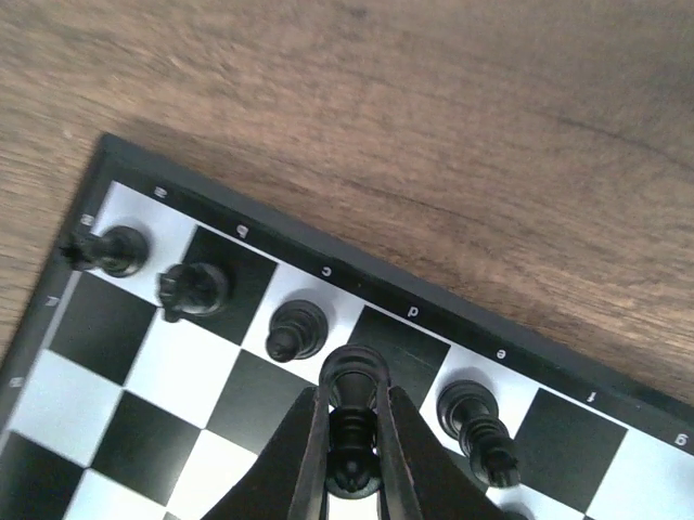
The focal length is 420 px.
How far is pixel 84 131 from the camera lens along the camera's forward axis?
164mm

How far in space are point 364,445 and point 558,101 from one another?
13.9 centimetres

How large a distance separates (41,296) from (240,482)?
0.433ft

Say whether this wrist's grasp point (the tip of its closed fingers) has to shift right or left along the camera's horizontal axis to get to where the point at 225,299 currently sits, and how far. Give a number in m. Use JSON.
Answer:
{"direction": "left", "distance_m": 0.042}

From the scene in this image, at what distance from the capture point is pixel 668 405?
0.448 feet

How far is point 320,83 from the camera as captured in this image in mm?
158

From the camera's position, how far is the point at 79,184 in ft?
0.484

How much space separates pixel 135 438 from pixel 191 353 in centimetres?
3.7

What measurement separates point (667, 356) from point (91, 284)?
0.207m

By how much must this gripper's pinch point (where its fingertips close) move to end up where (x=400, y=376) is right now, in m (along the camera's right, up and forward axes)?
(0.017, -0.004, 0.045)

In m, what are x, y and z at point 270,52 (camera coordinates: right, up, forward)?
(-0.028, 0.078, 0.159)

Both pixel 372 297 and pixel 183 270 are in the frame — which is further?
pixel 372 297

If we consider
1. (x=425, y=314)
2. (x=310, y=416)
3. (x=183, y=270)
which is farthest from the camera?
(x=425, y=314)

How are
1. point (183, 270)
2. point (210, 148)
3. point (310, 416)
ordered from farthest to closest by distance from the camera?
point (210, 148) > point (183, 270) > point (310, 416)

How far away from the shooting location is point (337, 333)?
14.2 centimetres

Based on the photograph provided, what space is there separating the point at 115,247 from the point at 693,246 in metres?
0.198

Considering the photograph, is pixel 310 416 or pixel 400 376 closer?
pixel 310 416

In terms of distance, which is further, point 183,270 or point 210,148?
point 210,148

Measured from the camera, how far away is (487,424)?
0.113 meters

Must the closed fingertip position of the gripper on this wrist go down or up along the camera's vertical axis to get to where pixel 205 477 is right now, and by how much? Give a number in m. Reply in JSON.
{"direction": "down", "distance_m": 0.041}

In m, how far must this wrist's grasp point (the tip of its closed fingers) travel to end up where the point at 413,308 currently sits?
0.053

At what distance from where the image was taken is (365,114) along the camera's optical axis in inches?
6.19

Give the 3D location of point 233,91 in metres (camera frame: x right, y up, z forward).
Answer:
(-0.042, 0.064, 0.160)

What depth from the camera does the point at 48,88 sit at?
0.164 metres

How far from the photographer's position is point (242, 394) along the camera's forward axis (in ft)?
0.472

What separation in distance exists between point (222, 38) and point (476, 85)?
0.097m

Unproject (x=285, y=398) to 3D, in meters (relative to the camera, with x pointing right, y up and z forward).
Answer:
(-0.020, -0.047, 0.143)
